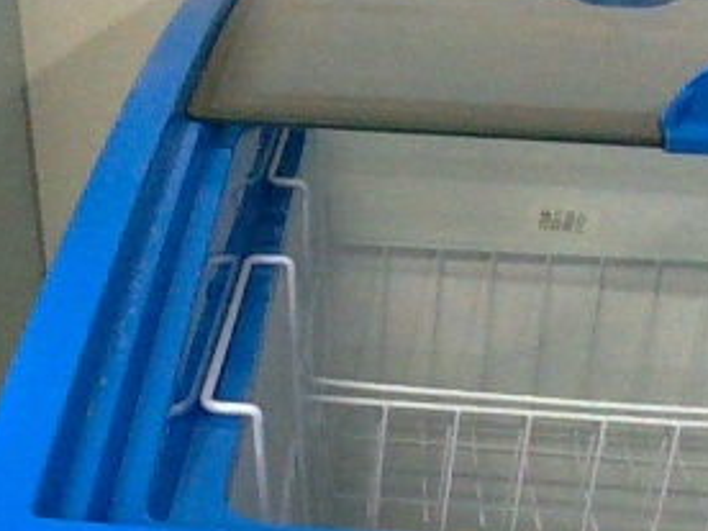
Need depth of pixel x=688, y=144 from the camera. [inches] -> about 16.1 inches
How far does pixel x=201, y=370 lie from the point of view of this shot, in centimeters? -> about 34.0 centimeters
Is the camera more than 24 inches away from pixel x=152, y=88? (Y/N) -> N
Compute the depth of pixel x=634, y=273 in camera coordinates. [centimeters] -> about 76.4 centimeters
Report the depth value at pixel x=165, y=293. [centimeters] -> about 33.8 centimeters
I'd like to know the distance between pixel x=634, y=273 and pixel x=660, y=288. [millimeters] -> about 23 millimeters
